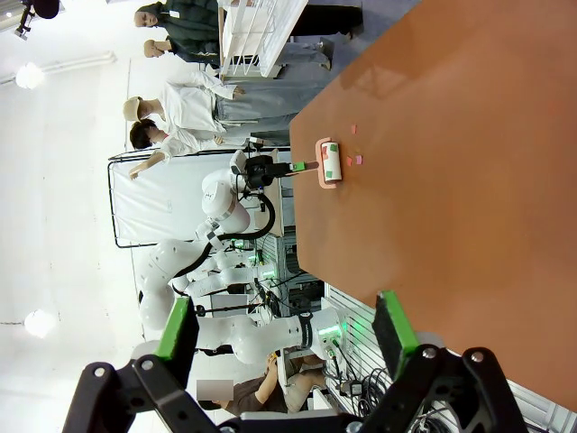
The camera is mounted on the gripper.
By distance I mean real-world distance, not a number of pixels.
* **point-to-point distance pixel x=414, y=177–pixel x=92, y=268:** 420.4 centimetres
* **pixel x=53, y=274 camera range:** 347.6 centimetres
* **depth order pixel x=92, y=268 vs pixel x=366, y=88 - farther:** pixel x=92, y=268
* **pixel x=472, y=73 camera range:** 39.3 centimetres
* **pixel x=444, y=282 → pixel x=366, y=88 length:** 47.2 centimetres
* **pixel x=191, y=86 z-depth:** 224.1 centimetres
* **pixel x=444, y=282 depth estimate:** 50.7 centimetres
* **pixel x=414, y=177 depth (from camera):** 57.5 centimetres
